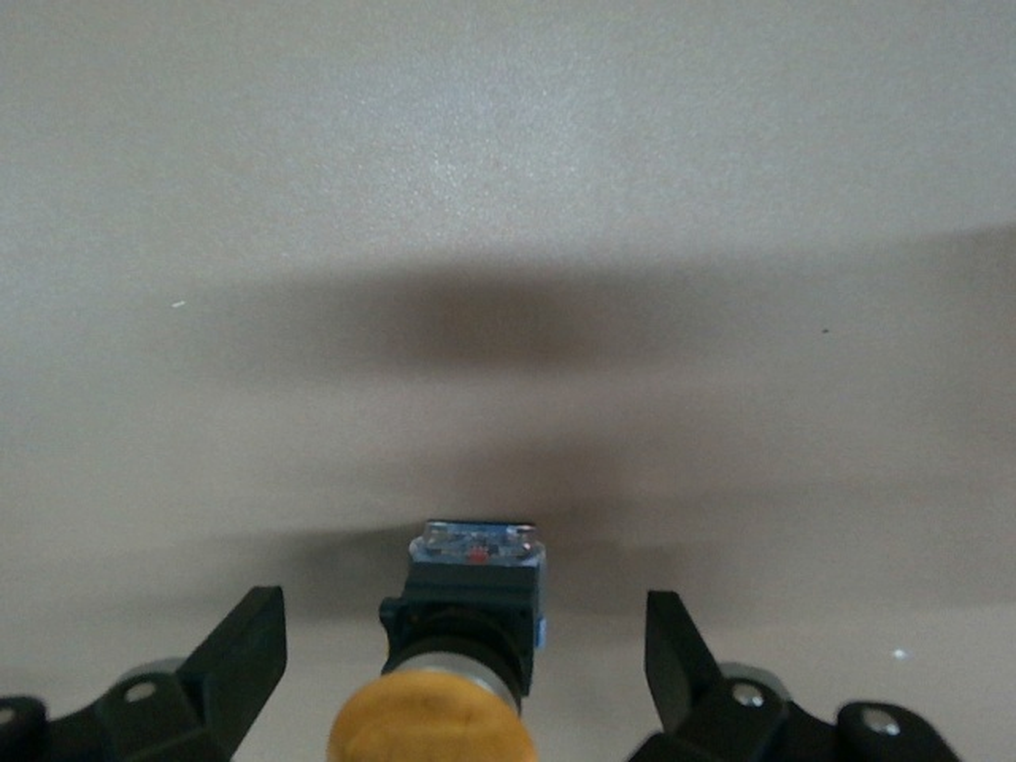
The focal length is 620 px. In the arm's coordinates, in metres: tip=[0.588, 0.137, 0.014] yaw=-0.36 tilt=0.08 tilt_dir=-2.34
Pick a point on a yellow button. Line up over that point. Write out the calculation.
Yellow button: pixel (429, 723)
Where the gripper would land: (477, 566)
Offset right in the image ≈ -0.003 m
Offset up in the image ≈ 0.011 m, ignoring height (the point only appears below the landing spot because of the viewpoint)
Image right, in the arm's axes = (cos(yaw), sin(yaw)) = (cos(-0.36), sin(-0.36)) = (0.936, -0.352)
Image up, in the arm's axes = (-sin(yaw), cos(yaw)) = (0.352, 0.936)
Move = offset right × image right + offset up × image up = -0.003 × (0.936, -0.352) + 0.011 × (0.352, 0.936) = (0.001, 0.011) m
New position = tip + move = (0.588, 0.137) + (0.001, 0.011) = (0.589, 0.148) m
Distance to move = √(0.001² + 0.011²) = 0.011 m
Lined up to begin with (within 0.02 m)? 0.011 < 0.02, so yes
